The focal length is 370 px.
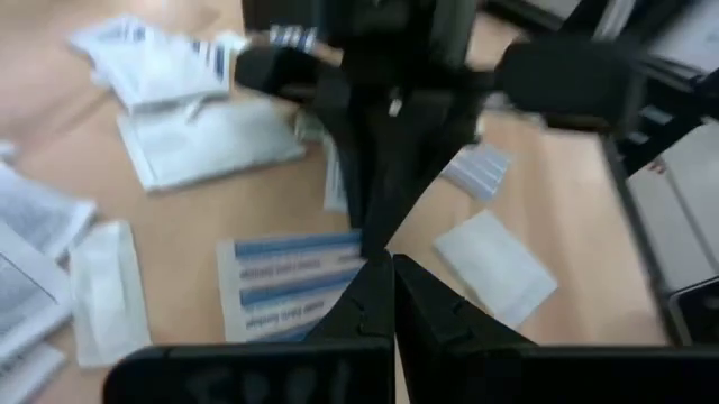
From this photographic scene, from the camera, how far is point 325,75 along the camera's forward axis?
176 millimetres

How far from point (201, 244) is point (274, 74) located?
0.305 ft

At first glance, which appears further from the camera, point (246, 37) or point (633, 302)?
point (246, 37)

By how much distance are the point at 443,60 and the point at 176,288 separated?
145 mm

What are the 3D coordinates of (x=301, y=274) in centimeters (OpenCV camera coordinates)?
(-2.8, 3.2, 16.8)

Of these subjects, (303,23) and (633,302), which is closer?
(303,23)

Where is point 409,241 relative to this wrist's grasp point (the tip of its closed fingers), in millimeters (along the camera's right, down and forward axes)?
(16, 2, 95)

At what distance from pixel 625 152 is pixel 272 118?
0.581 meters

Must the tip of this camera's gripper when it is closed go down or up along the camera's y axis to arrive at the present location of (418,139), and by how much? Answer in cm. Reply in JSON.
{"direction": "up", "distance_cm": 4.7}

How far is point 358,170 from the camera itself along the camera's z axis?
0.175 m

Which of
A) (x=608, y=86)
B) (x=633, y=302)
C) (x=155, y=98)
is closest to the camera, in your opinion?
(x=608, y=86)

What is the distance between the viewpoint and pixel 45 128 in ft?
0.572

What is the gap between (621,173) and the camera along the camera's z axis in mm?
337

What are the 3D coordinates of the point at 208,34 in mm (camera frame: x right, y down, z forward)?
(-112, -124, 262)

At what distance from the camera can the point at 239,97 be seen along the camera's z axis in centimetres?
23.1

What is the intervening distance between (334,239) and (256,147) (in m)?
0.074

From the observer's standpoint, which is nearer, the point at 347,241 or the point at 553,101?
the point at 553,101

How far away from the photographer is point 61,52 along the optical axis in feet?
0.679

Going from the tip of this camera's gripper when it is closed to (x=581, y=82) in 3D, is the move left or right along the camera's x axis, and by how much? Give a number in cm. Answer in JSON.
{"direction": "right", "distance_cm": 5.3}

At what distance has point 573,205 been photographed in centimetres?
27.9

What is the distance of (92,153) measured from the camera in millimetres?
174

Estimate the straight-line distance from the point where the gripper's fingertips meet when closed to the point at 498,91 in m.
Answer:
0.067

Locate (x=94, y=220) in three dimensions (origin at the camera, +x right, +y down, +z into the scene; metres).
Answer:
(-0.115, 0.007, 0.155)

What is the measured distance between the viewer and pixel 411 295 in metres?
0.079

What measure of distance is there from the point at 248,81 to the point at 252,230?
0.081 metres

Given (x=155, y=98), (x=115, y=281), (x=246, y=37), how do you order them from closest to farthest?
1. (x=115, y=281)
2. (x=155, y=98)
3. (x=246, y=37)

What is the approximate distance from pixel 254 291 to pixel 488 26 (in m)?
0.451
